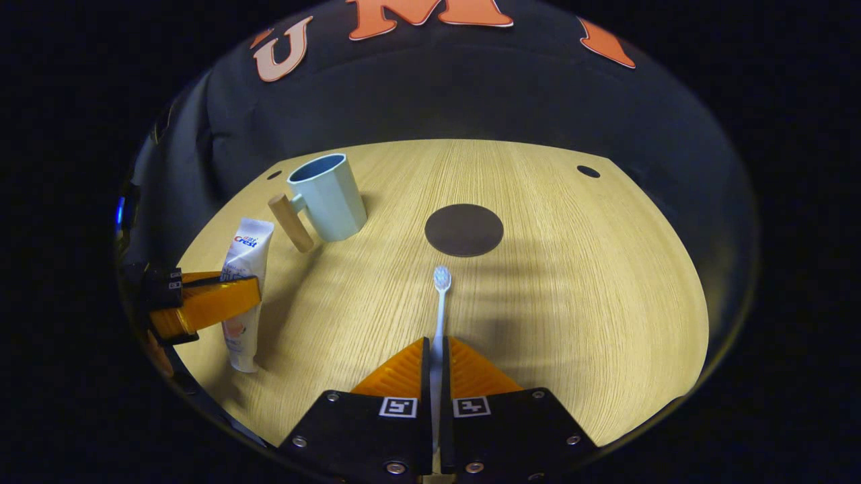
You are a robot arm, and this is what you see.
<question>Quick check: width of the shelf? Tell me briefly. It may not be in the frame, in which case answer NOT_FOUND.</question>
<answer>NOT_FOUND</answer>
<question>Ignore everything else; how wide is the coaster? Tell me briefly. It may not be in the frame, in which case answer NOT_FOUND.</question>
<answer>93 mm</answer>
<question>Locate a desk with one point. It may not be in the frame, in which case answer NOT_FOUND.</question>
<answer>[572, 283]</answer>
